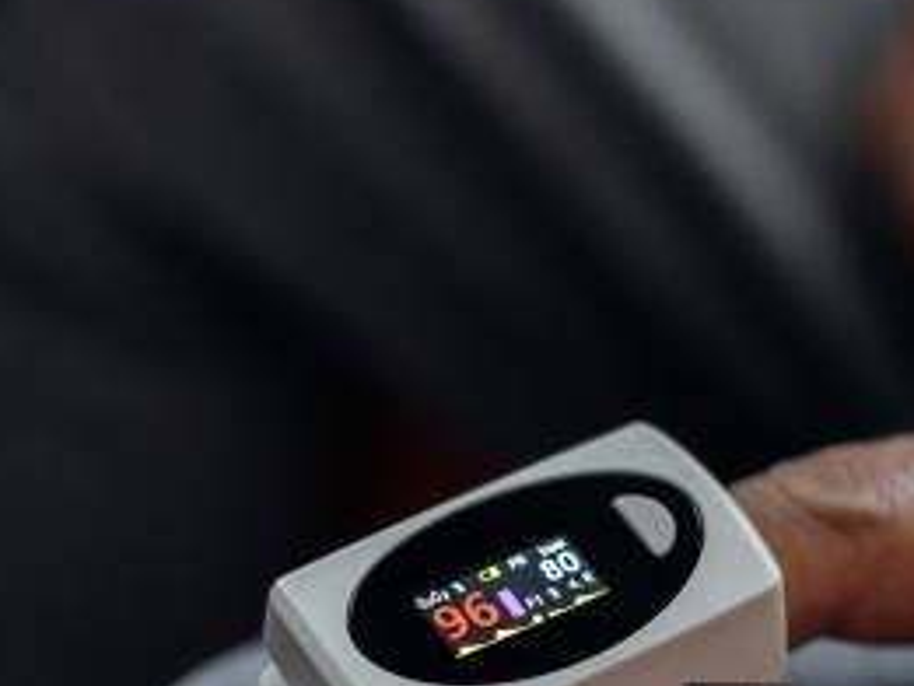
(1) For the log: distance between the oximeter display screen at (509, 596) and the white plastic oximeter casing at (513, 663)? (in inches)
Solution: 0.4
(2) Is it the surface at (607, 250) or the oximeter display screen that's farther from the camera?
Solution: surface at (607, 250)
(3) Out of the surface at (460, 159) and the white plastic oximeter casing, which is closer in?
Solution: white plastic oximeter casing
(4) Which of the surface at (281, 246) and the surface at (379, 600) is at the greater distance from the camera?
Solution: surface at (281, 246)
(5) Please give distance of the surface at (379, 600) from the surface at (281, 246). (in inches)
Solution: 6.5
